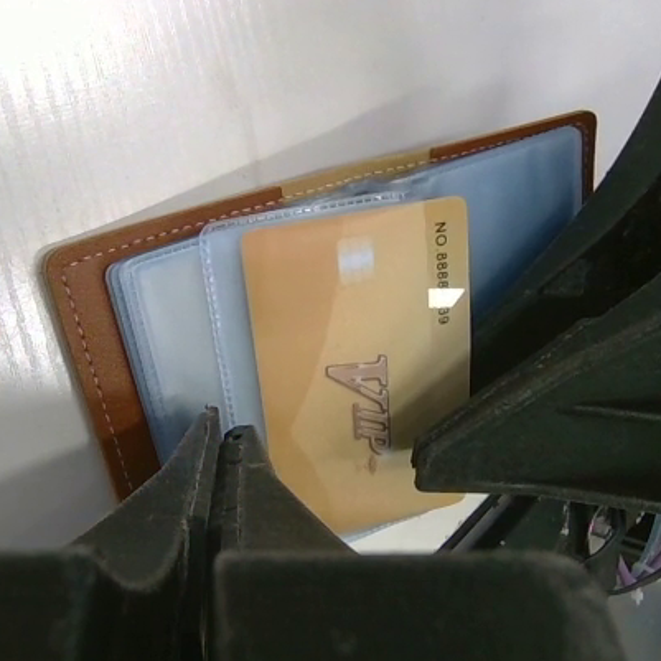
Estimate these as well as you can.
If I push the wallet at pixel <147, 294> from its right side, will it move away from the centre or toward the centre of the photo?
[A] away from the centre
[B] toward the centre
Answer: [A] away from the centre
Scanning this image left to right, as in English, would you reach the wallet at pixel <147, 294> after or before the centre?
[A] after
[B] before
Answer: [B] before
If something struck the leather cover at pixel <75, 267> on its left as seen in the photo, would the leather cover at pixel <75, 267> move toward the edge or the middle of the frame?
[A] the middle
[B] the edge
Answer: [A] the middle
